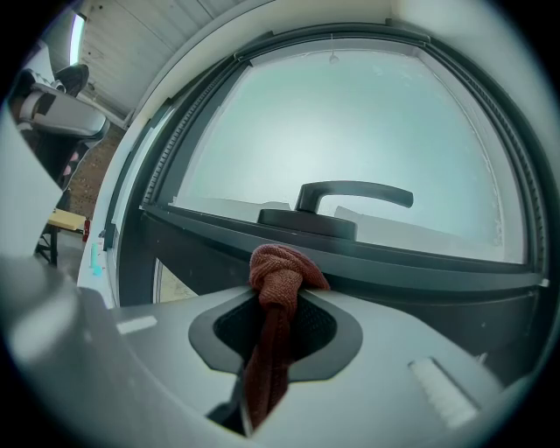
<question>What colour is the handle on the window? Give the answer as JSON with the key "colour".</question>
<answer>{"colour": "black"}</answer>
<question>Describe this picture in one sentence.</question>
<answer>A wide, fisheye view shows a twisted reddish cloth held by a gripper in front of a dark-framed frosted window with a black handle.</answer>
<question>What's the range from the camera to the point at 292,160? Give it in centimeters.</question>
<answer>21.2 centimetres</answer>
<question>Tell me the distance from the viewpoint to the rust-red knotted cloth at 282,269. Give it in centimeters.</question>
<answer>9.0 centimetres</answer>
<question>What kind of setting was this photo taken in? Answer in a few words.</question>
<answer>Indoors, by a frosted window</answer>
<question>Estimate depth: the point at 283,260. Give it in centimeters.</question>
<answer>9.3 centimetres</answer>
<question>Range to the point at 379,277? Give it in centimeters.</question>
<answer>7.2 centimetres</answer>
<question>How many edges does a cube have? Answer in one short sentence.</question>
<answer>A cube has twelve edges.</answer>
